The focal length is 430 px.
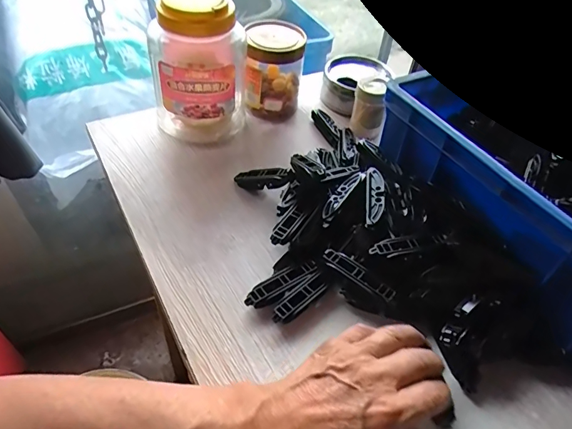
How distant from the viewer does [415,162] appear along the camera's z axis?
1.521 feet

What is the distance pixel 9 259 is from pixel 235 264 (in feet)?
2.656

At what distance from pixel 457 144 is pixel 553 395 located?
0.781 ft

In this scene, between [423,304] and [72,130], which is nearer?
[423,304]

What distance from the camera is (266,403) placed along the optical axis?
0.305 metres

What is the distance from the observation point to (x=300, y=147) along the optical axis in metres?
0.598

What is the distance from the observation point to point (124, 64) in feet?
3.622

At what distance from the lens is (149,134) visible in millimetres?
577

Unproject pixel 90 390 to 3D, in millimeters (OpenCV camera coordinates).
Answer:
(-136, 122, 298)

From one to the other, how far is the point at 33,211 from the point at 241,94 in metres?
0.670

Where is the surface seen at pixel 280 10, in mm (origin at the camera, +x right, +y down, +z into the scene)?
(-16, -619, 1305)

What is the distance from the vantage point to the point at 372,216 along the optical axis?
16.89 inches

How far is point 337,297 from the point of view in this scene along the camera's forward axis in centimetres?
42.1

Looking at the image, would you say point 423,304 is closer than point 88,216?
Yes

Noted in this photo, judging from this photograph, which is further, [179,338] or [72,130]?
[72,130]

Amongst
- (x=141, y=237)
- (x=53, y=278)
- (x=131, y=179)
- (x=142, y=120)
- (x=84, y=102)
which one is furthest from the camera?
(x=53, y=278)

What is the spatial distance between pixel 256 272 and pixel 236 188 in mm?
127

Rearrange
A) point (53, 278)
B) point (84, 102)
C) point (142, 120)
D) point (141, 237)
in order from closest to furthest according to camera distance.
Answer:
1. point (141, 237)
2. point (142, 120)
3. point (84, 102)
4. point (53, 278)

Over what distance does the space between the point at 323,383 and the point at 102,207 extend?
37.98 inches

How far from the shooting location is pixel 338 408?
0.958ft

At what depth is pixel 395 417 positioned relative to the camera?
28.5 centimetres

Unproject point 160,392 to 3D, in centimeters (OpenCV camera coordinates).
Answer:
(-8.9, 12.6, 30.4)

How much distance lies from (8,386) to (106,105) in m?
0.923
